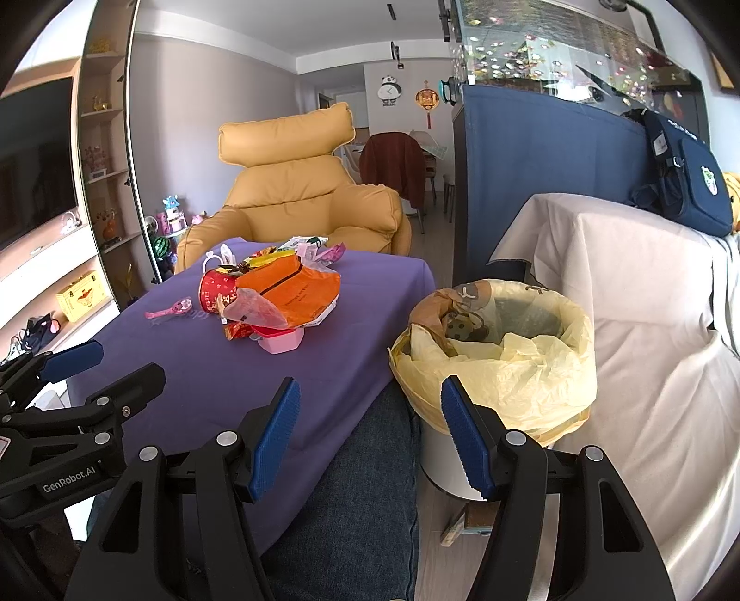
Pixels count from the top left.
Depth to the orange wrapper seen at (x=296, y=286), please. Roughly is fine. Say it as you would aloud. -> thirty-nine centimetres
Tell me whether the spot at pixel (x=150, y=266) is closer to the camera than the spot at pixel (x=256, y=94). Return a boolean. -> true
need distance the orange wrapper seen at (x=296, y=286) to the spot at pixel (x=335, y=352)
Roughly is fine. Say it as you would aloud. -> eleven centimetres
How much is the distance from the spot at pixel (x=431, y=118) to the spot at pixel (x=435, y=395)? Roughly is fine. Say it as you would aloud. -> four hundred fifty-nine centimetres
How far from the camera would you say the spot at pixel (x=431, y=118) is? Roughly is fine. Say it as you would aloud. -> three hundred fifty-nine centimetres
Find the depth of the spot at pixel (x=221, y=182). Roughly is fine. Say it as you would aloud. -> two hundred fifty-five centimetres
